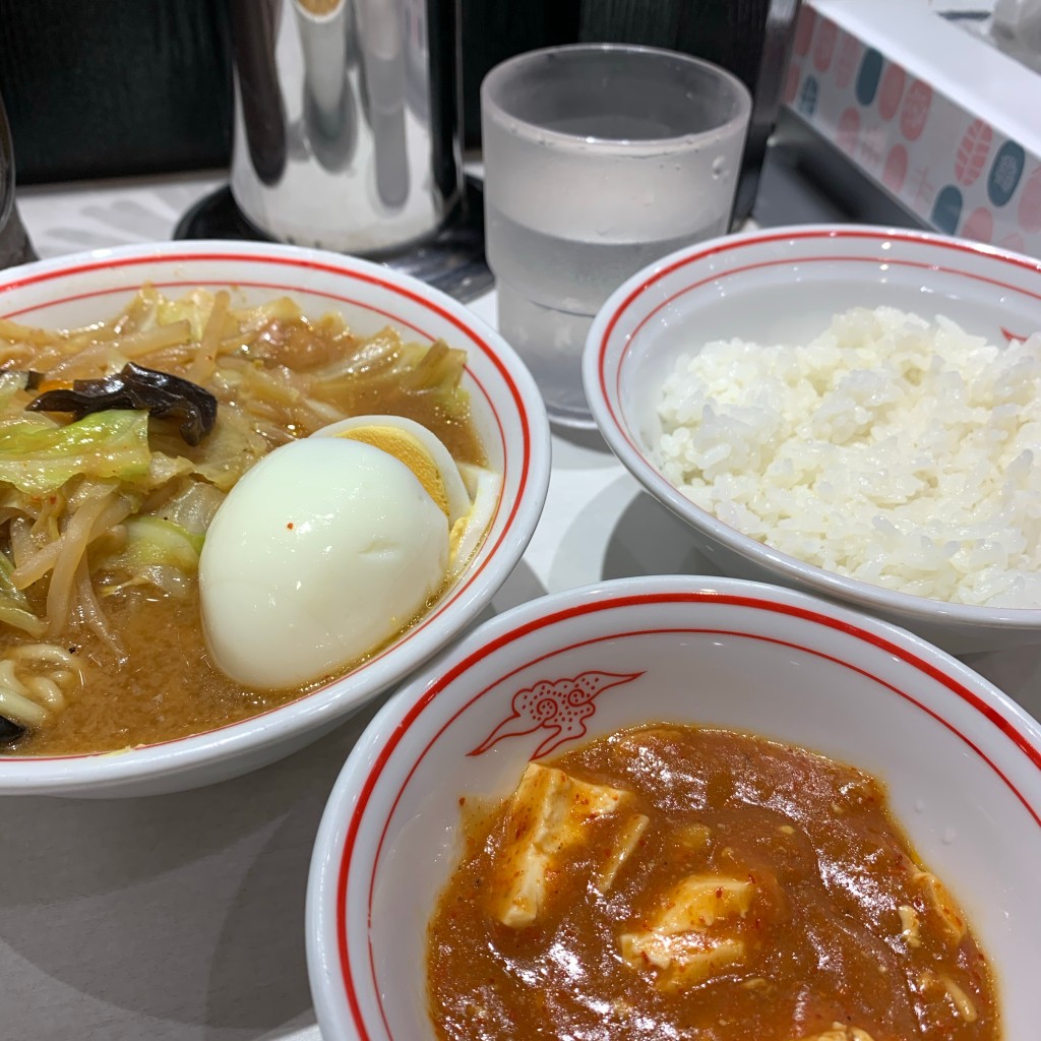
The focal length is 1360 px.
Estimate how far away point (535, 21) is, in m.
0.45
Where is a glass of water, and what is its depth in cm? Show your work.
Position in the image: (597, 187)
Opposite edges: (522, 356), (659, 50)
Size in the image = √((659 − 522)² + (356 − 50)²) = 335 px
Actual size ≈ 8.5 cm
Distance from the camera = focal length × actual size / size in the image = 1360 × 8.5 / 335 = 34.5 cm
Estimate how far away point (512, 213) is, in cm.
34.3
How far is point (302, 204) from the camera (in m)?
0.38
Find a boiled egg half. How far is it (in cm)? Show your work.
Position in the image: (337, 549)
Opposite edges: (209, 647), (450, 457)
Size in the image = √((450 − 209)² + (647 − 457)²) = 307 px
Actual size ≈ 5.8 cm
Distance from the camera = focal length × actual size / size in the image = 1360 × 5.8 / 307 = 25.7 cm
